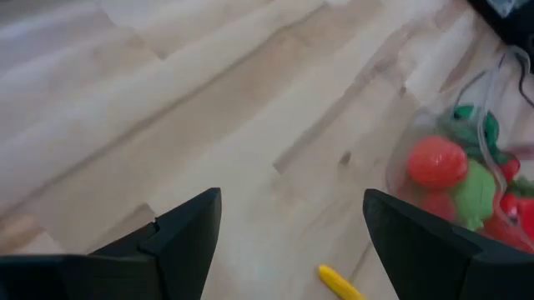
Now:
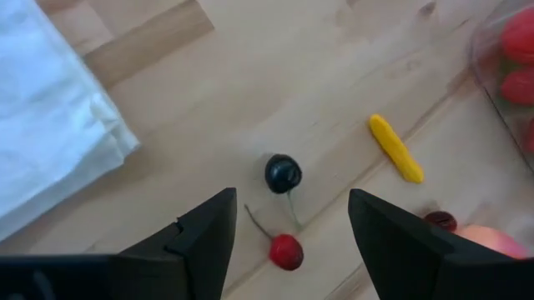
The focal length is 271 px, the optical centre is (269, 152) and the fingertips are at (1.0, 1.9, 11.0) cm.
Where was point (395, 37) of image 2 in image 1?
[324, 189]
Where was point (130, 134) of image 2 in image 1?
out of view
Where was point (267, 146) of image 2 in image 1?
out of view
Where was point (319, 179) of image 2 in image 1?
out of view
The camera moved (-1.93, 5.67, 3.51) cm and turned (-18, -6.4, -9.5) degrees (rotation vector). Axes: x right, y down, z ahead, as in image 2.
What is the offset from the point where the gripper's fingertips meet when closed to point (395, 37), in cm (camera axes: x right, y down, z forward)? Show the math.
In image 1: (324, 189)
Lens distortion: small
Without the rotation = (324, 189) rotated by (18, 6.4, 9.5) degrees = (357, 115)
Shift in y = 115 − 37 = 78 px
Pixels from centre = 115 − 152 = -37 px
Depth = (focal length × move down − pixels from centre × move ahead) / shift = (271 × 5.67 − (-37) × 3.51) / 78 = (1536.57 − (-129.87)) / 78 = 1666.44 / 78 = 21.4 cm
Right of the camera = (x − centre x) × depth / focal length = (395 − 269) × 21.4 / 271 = 9.9 cm
Down from the camera = (y − centre y) × depth / focal length = (37 − 152) × 21.4 / 271 = -9.1 cm
Offset = (right, down, depth) − fingertips = (9.9, -9.1, 21.4) − (1.0, 1.9, 11.0) = (8.9, -11.0, 10.4) cm
Between the fingers? no
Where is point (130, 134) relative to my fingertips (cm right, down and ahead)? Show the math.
In image 1: out of view, so can't triangulate
Estimated depth ≈ 15.0 cm
Right of the camera = (x − centre x) × depth / focal length = (130 − 269) × 15.0 / 271 = -7.7 cm
Down from the camera = (y − centre y) × depth / focal length = (134 − 152) × 15.0 / 271 = -1.0 cm
Offset = (right, down, depth) − fingertips = (-7.7, -1.0, 15.0) − (1.0, 1.9, 11.0) = (-8.7, -2.9, 4.0) cm
Between the fingers? no
